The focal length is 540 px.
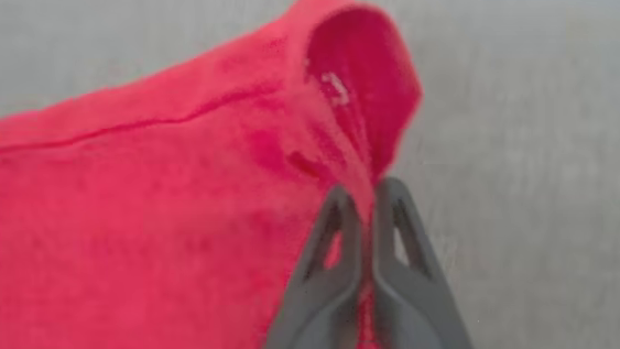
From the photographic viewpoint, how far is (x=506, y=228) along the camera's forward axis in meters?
0.219

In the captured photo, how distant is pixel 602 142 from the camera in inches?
8.71

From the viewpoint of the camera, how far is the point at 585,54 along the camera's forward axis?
191 millimetres

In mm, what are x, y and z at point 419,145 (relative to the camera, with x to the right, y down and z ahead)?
(47, -12, 230)

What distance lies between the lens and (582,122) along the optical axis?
216 millimetres

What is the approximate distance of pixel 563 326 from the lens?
0.207 m

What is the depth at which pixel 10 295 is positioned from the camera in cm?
20.2

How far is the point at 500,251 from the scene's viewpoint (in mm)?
217

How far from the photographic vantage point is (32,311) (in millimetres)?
200

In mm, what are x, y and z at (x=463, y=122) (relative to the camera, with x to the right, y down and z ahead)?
(67, -23, 234)

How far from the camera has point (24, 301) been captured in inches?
7.90
